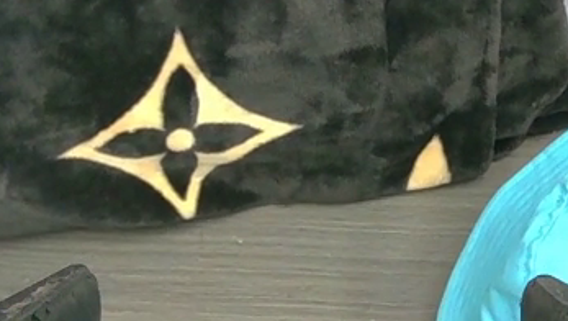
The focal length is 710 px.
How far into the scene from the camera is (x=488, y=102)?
19.41 inches

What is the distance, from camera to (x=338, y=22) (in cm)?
42.0

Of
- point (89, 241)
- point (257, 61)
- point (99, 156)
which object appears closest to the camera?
point (257, 61)

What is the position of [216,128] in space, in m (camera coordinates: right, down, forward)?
(-0.044, -0.021, 0.478)

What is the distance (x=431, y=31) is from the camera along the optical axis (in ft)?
1.453

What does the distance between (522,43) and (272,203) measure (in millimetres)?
220

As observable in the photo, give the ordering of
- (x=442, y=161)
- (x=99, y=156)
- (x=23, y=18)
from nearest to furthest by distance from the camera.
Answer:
(x=23, y=18) < (x=99, y=156) < (x=442, y=161)

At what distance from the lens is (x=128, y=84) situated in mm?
444

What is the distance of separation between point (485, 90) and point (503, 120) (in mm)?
45

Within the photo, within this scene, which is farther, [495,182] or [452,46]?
[495,182]

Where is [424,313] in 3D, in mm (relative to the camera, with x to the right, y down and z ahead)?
(99, 108, 488)

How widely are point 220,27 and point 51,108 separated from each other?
0.395 ft

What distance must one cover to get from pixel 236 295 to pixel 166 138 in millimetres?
126

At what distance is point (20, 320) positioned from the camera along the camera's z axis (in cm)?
11.2

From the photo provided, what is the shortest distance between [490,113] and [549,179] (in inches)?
7.02

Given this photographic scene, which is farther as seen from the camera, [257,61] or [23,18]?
[257,61]

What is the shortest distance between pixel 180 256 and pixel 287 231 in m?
0.083

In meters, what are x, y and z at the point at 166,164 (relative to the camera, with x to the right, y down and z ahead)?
(-0.082, 0.004, 0.504)

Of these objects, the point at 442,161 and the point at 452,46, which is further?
the point at 442,161

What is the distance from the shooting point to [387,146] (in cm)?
50.5

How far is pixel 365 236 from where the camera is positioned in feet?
1.752

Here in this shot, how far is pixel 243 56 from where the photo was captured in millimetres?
435

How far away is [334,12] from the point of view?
41.6 cm
